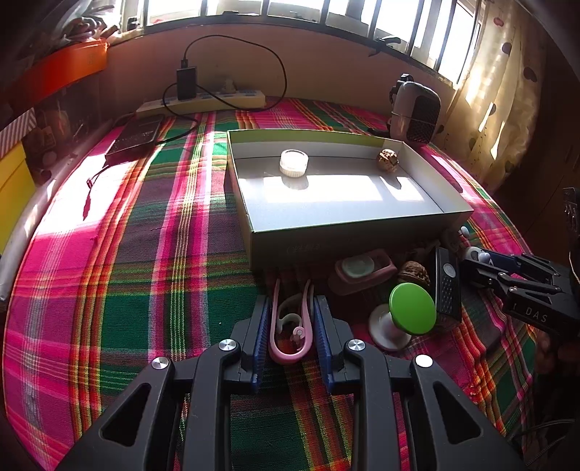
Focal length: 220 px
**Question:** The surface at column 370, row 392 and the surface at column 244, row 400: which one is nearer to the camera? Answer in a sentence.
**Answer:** Of the surface at column 370, row 392 and the surface at column 244, row 400, the one in front from the camera's view is the surface at column 370, row 392.

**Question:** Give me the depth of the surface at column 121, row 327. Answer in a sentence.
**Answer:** Measured from the camera, the surface at column 121, row 327 is 4.0 inches away.

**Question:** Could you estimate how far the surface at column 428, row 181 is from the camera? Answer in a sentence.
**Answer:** The camera sees the surface at column 428, row 181 at a depth of 9.6 inches.

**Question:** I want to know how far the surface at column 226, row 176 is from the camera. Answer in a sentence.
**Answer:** The surface at column 226, row 176 has a depth from the camera of 8.1 inches.

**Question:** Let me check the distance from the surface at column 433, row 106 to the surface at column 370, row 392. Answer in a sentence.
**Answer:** Going straight from the surface at column 433, row 106 to the surface at column 370, row 392 covers 18.5 inches.

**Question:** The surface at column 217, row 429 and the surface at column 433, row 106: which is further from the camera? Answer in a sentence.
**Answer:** Of the two, the surface at column 217, row 429 and the surface at column 433, row 106, the farther is the surface at column 433, row 106.

